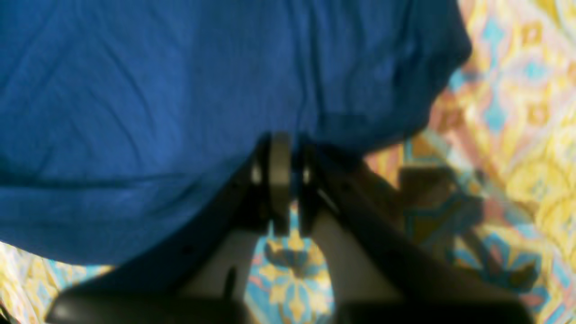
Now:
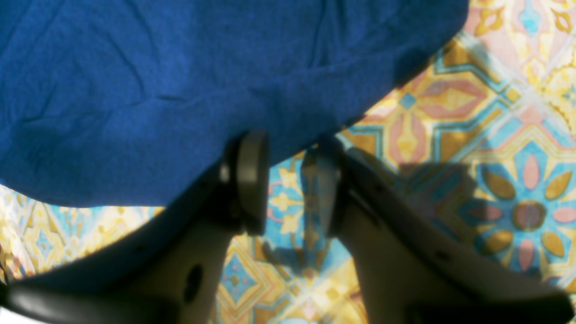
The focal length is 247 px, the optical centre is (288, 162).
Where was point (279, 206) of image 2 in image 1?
[269, 275]
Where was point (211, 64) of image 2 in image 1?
[204, 140]
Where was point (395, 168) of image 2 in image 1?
hidden
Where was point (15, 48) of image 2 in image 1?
[14, 107]
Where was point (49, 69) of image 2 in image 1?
[47, 130]
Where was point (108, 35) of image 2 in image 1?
[106, 104]
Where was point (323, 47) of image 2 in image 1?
[307, 134]
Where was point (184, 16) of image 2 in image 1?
[178, 93]
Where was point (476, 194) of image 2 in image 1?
hidden
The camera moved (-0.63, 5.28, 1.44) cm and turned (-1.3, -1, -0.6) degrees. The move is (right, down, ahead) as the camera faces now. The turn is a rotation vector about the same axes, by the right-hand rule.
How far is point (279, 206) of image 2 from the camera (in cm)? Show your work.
Same point in image 1: (269, 275)
Lens distortion: small
Without the rotation = (269, 275) rotated by (1.3, 1, 0.6) degrees = (272, 268)
Shift in y = 268 − 206 = 62 px
Pixels from centre = 268 − 162 = 106 px
Depth = (focal length × move down − pixels from centre × move ahead) ÷ shift = (247 × 5.28 − 106 × 1.44) ÷ 62 = (1304.16 − 152.64) ÷ 62 = 1151.52 ÷ 62 = 18.6 cm
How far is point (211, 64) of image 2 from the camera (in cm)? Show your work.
Same point in image 1: (204, 140)
Lens distortion: small
Without the rotation = (204, 140) rotated by (1.3, 1, 0.6) degrees = (209, 134)
Shift in y = 134 − 64 = 70 px
Pixels from centre = 134 − 162 = -28 px
Depth = (focal length × move down − pixels from centre × move ahead) ÷ shift = (247 × 5.28 − (-28) × 1.44) ÷ 70 = (1304.16 − (-40.32)) ÷ 70 = 1344.48 ÷ 70 = 19.2 cm
